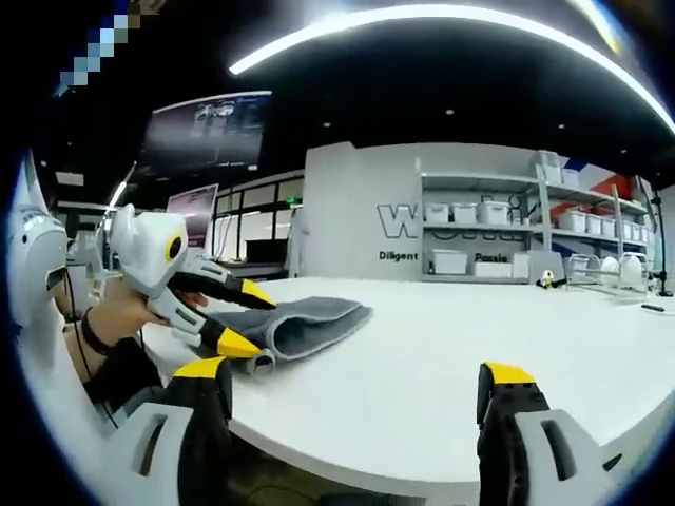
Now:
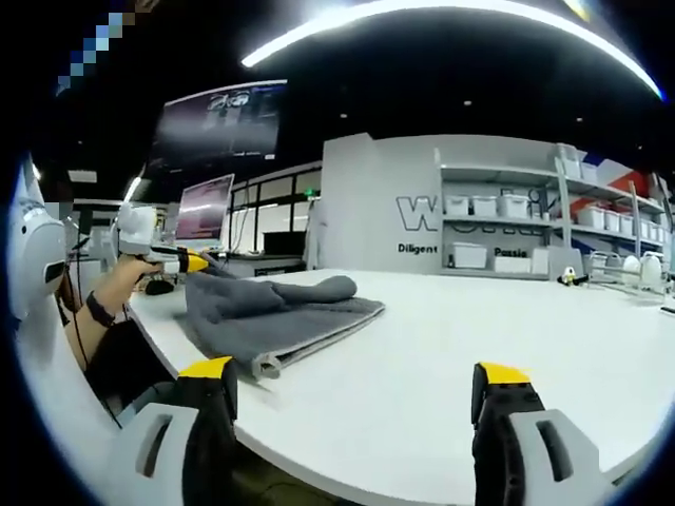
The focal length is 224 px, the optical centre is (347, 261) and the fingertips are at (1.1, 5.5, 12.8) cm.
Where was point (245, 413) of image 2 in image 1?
[242, 408]
